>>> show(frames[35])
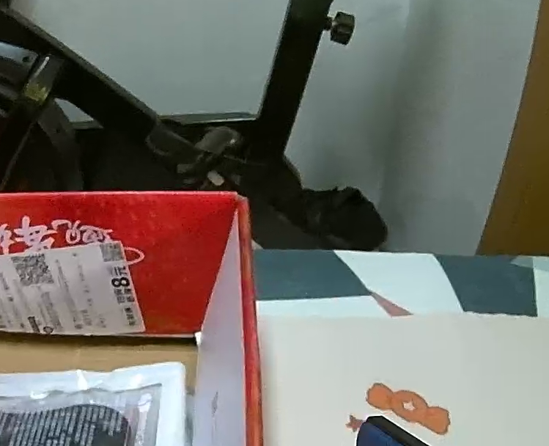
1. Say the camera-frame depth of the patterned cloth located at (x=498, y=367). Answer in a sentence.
It's about 39.0 cm away.
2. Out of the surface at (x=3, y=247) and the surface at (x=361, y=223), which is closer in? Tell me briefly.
The surface at (x=3, y=247), I think.
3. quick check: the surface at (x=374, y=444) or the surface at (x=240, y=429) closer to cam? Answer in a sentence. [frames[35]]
The surface at (x=374, y=444) is in front.
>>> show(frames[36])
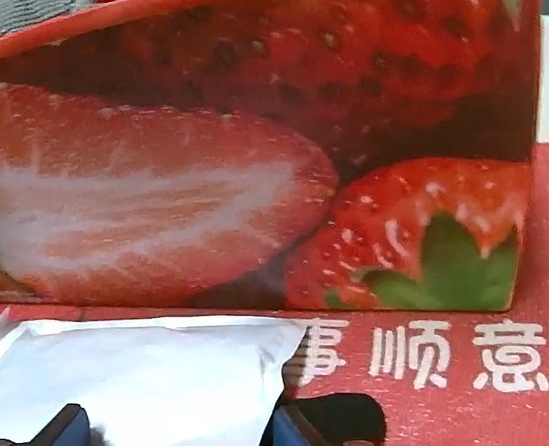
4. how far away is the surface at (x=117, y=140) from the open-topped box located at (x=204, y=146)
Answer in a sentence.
They're about 2.8 cm apart.
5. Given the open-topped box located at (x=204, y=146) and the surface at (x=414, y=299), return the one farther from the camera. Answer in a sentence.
The surface at (x=414, y=299) is more distant.
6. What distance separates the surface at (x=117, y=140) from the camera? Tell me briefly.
Maybe 16.2 cm.
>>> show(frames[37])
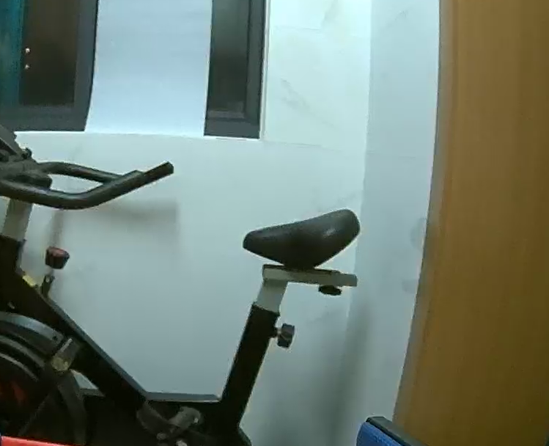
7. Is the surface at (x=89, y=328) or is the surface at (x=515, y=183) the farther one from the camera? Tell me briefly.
The surface at (x=89, y=328), by depth.
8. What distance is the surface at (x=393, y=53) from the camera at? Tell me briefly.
About 114.9 cm from the camera.
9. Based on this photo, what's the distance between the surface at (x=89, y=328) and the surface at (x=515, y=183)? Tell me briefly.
Just about 113.0 cm.
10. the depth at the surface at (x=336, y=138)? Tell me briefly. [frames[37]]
Around 140.1 cm.
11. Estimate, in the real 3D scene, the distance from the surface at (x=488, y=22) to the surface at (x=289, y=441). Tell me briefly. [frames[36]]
Best guess: 10.8 cm.
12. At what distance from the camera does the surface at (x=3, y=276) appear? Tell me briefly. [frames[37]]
About 110.9 cm.
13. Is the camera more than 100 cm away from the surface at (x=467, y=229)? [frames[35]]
No
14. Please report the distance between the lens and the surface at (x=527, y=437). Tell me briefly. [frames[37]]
About 88.5 cm from the camera.
